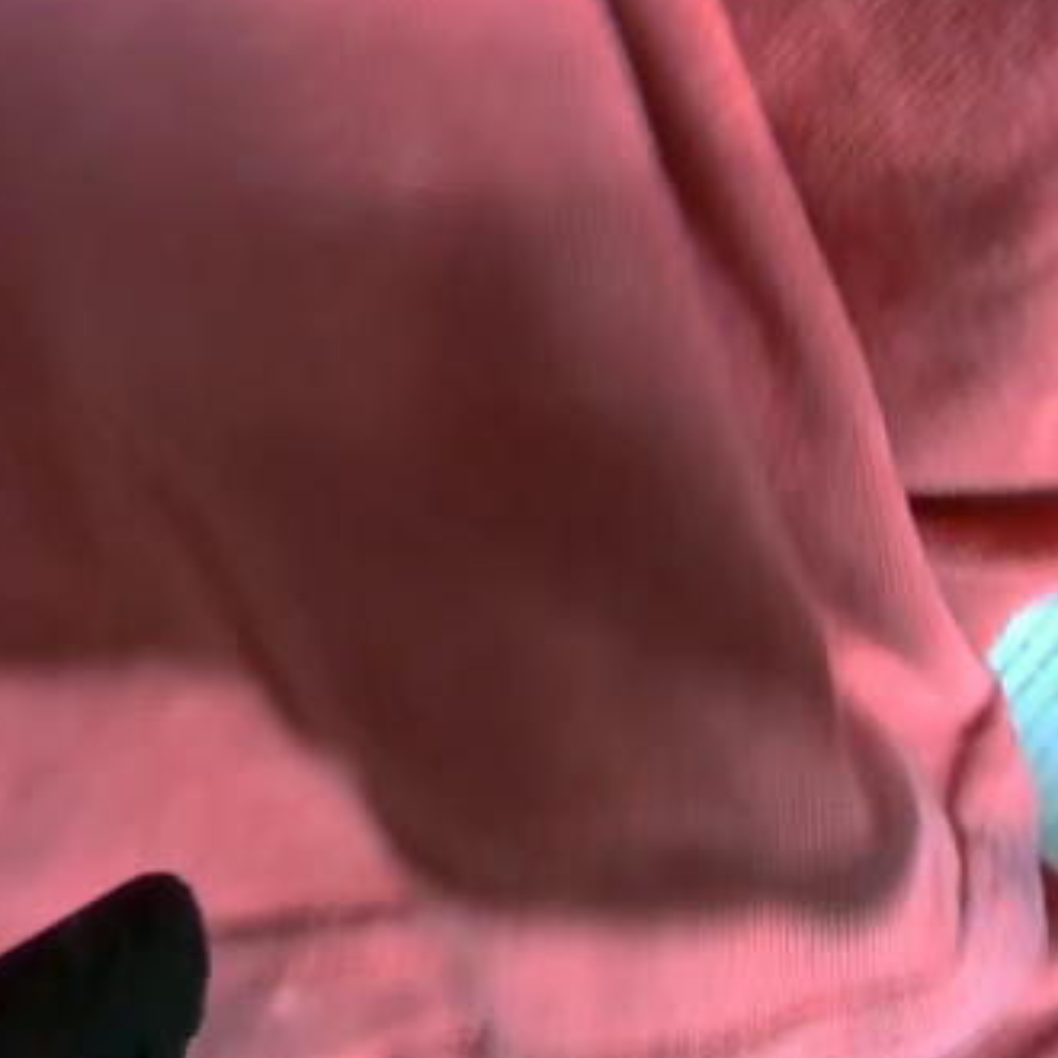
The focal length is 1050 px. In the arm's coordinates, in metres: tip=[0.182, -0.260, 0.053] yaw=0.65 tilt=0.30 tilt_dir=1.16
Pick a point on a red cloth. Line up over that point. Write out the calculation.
Red cloth: pixel (395, 411)
Spot straight below the gripper: (563, 718)
Offset right in the picture ~ -0.018 m
Offset up in the picture ~ 0.039 m
Picture right, in the arm's axes = (cos(yaw), sin(yaw)) = (cos(0.65), sin(0.65)) = (0.796, 0.605)
Picture up, in the arm's axes = (-sin(yaw), cos(yaw)) = (-0.605, 0.796)
Move = offset right * picture right + offset up * picture up = -0.018 * (0.796, 0.605) + 0.039 * (-0.605, 0.796) = (-0.038, 0.020) m
New position = tip + move = (0.182, -0.260) + (-0.038, 0.020) = (0.144, -0.240) m
Length of the move = sqrt((-0.038)**2 + 0.020**2) = 0.043 m
Lined up already (within 0.02 m)? 0.043 >= 0.02, so no
